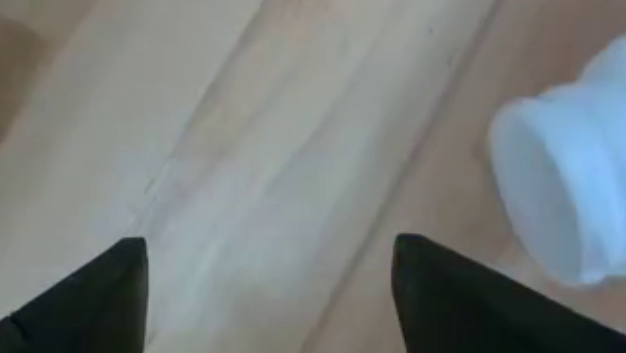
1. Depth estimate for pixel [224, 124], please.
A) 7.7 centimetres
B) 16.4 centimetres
B
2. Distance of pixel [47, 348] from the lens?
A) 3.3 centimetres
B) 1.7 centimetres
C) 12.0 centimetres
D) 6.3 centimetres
D
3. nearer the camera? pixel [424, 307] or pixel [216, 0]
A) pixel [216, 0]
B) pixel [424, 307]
B
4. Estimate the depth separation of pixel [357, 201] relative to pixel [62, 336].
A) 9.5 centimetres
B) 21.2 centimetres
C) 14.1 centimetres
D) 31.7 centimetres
A
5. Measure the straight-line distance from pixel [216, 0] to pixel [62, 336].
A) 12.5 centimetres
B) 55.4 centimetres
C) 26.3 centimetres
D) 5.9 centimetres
A
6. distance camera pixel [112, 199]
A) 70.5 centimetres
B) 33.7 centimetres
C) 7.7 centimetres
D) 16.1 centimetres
D
